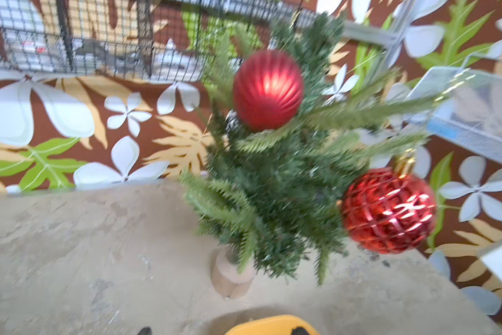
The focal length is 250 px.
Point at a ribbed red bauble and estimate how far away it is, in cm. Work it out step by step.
Pixel: (267, 90)
Opposite edges: (232, 90), (303, 90)
Size in pixels = 303 - 232 = 71 px
Real size: about 5.4 cm
Depth = focal length * real size / size in pixels = 250 * 5.4 / 71 = 19.0 cm
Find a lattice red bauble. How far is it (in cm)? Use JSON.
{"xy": [388, 211], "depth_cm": 15.6}
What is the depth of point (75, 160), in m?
0.577
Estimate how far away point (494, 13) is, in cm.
53.3
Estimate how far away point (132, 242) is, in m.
0.500
